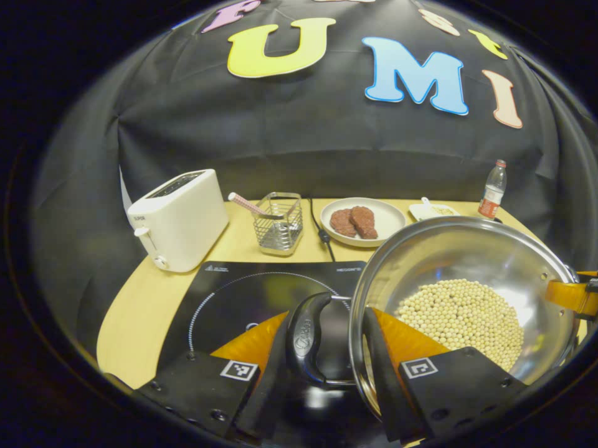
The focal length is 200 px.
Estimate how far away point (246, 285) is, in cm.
26.1
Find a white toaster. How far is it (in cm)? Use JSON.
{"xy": [177, 215], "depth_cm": 28.6}
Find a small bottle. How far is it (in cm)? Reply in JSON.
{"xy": [488, 198], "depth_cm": 44.3}
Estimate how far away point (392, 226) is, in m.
0.486
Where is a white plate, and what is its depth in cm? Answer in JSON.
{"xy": [390, 219], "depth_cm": 51.1}
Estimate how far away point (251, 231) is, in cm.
48.0
